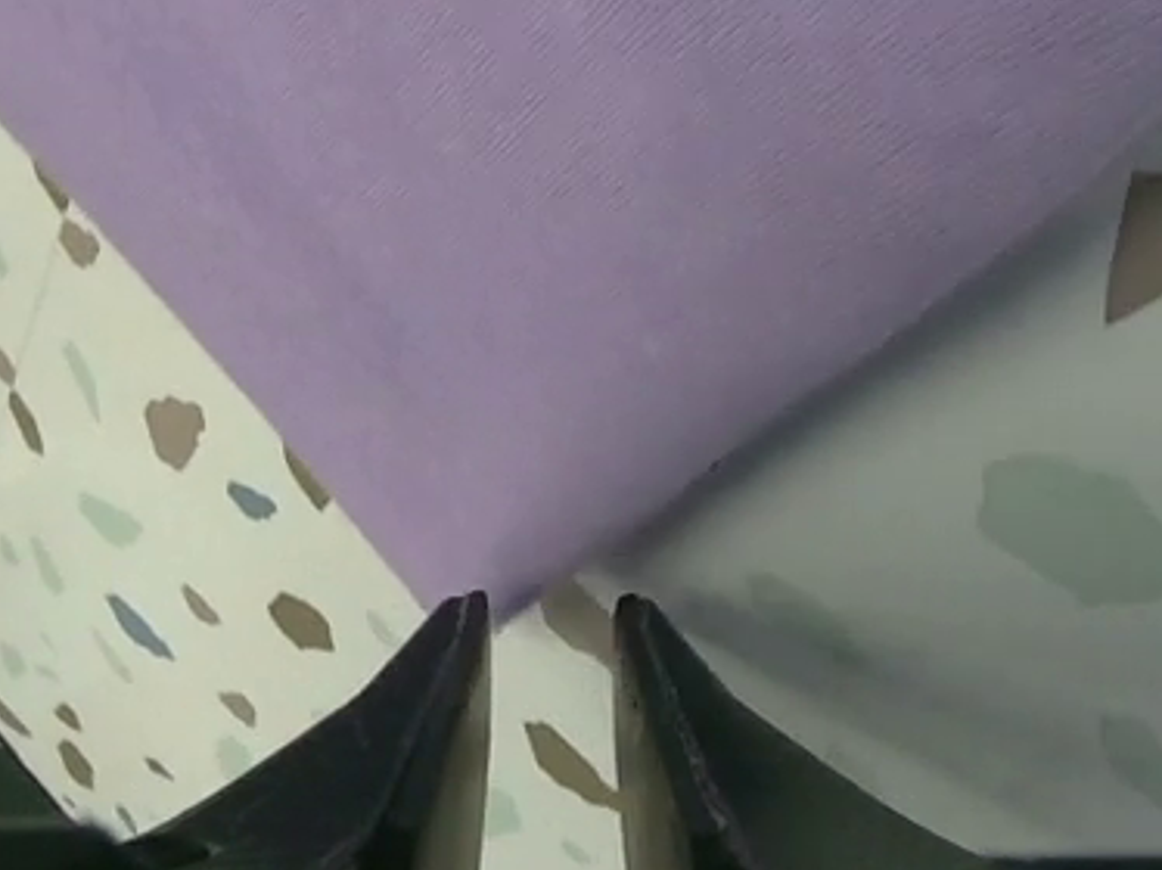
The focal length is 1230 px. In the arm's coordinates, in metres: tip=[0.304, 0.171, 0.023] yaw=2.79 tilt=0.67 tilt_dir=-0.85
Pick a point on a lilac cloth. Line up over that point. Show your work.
Lilac cloth: at (545, 85)
Spot straight below the gripper: (604, 573)
Offset right in the picture ≈ 0.000 m
Offset up in the picture ≈ 0.065 m
Picture right, in the arm's axes = (cos(yaw), sin(yaw)) = (cos(2.79), sin(2.79)) = (-0.939, 0.344)
Picture up, in the arm's axes = (-sin(yaw), cos(yaw)) = (-0.344, -0.939)
Move = offset right × picture right + offset up × picture up = 0.000 × (-0.939, 0.344) + 0.065 × (-0.344, -0.939) = (-0.022, -0.061) m
Goal = tip + move = (0.304, 0.171) + (-0.022, -0.061) = (0.282, 0.110) m
Distance to move = √((-0.022)² + (-0.061)²) = 0.065 m
Lined up before moving (within 0.02 m)? 0.065 ≥ 0.02, so no
